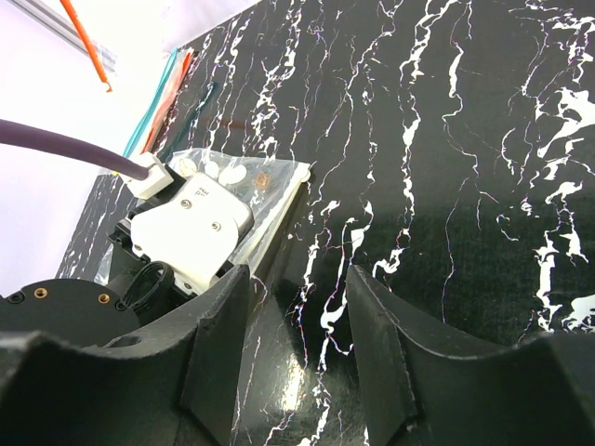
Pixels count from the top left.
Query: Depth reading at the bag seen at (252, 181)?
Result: approximately 43.4cm
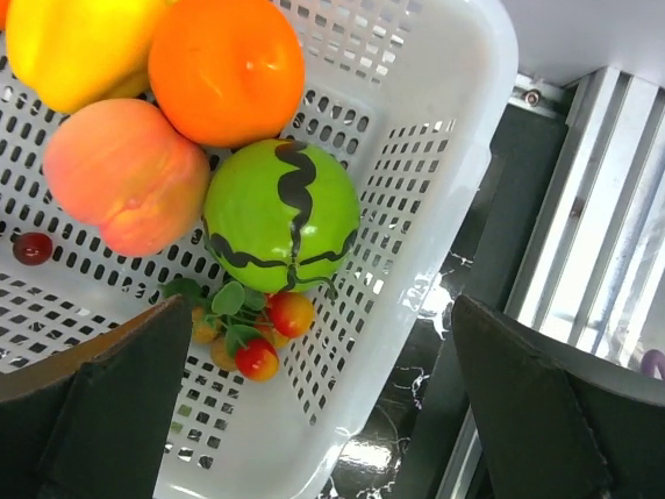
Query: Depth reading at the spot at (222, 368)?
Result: approximately 27.4cm
